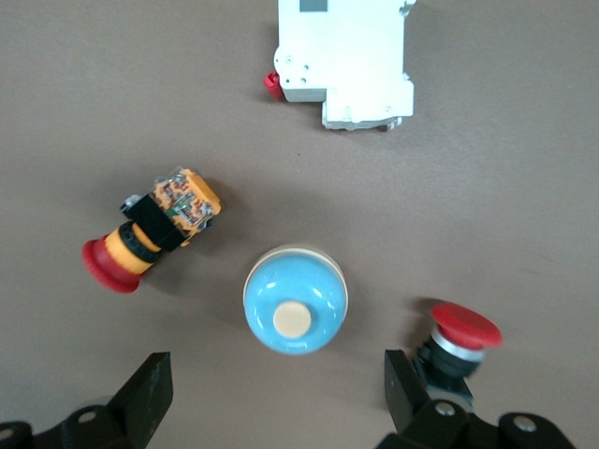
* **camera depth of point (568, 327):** 22.6 centimeters
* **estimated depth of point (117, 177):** 22.3 centimeters
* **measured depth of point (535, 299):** 22.4 centimeters
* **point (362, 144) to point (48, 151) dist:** 19.4 centimeters
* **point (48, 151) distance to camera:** 22.3 centimeters
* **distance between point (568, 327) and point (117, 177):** 29.8 centimeters
